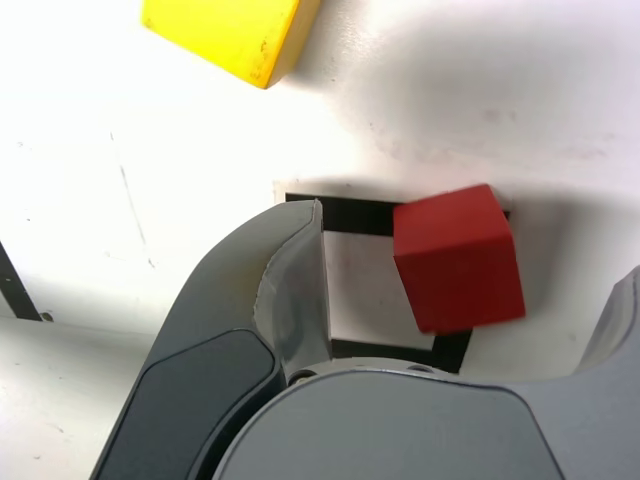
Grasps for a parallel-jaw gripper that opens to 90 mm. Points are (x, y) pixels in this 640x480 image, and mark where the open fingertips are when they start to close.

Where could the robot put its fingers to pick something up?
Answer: [[380, 261], [530, 226]]

